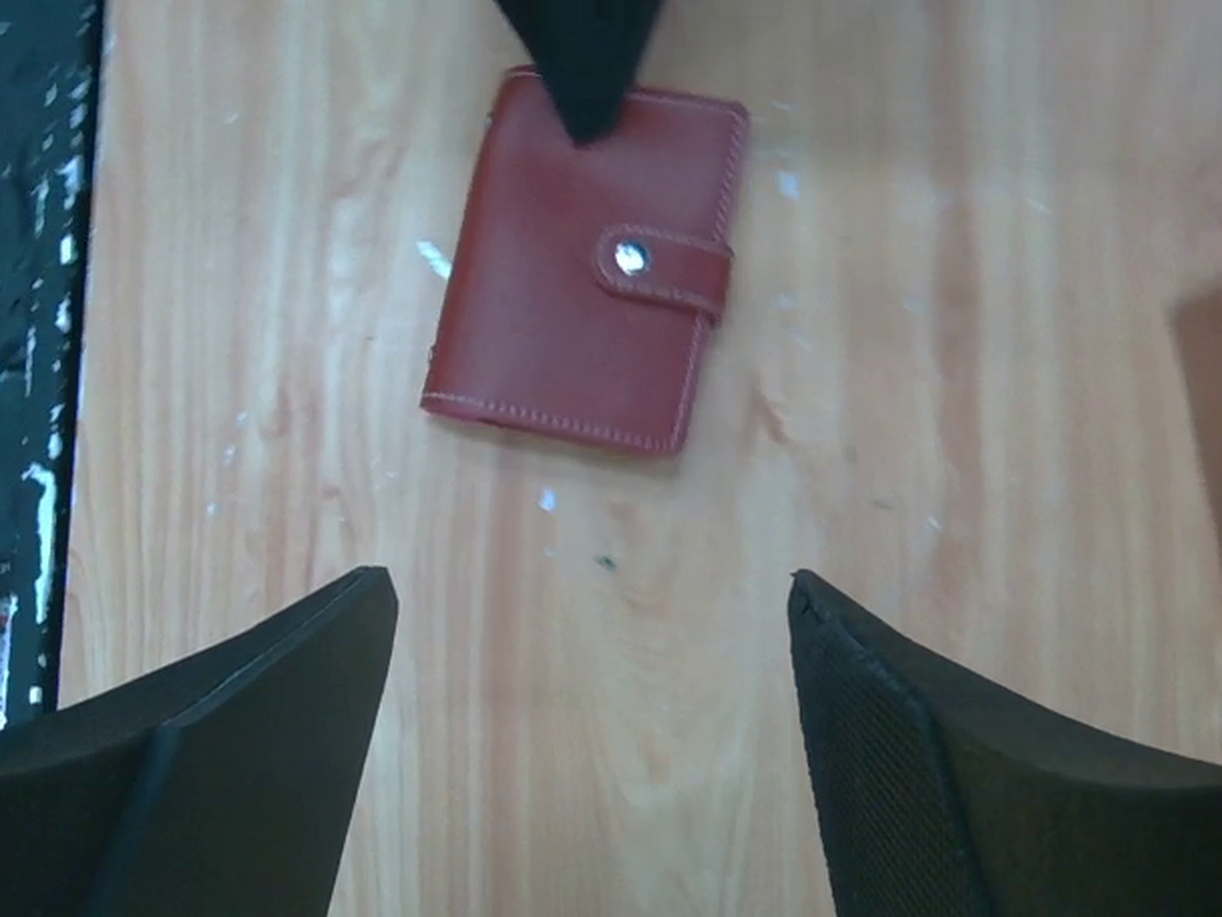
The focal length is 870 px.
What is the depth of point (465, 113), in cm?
26.7
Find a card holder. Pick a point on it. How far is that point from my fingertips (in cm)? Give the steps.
Where the fingertips would meet: pixel (580, 591), depth ≈ 14.9 cm
Card holder: pixel (583, 280), depth ≈ 24.3 cm
Ahead = object depth − fingertip depth = 24.3 − 14.9 = 9.4 cm
Right of the fingertips ≈ -0.3 cm
Down from the fingertips ≈ -7.5 cm
Straight-line distance = √(ahead² + right² + down²) = √(9.4² + (-0.3)² + (-7.5)²) = 12.0 cm
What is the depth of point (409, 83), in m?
0.266
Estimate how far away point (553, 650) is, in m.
0.254
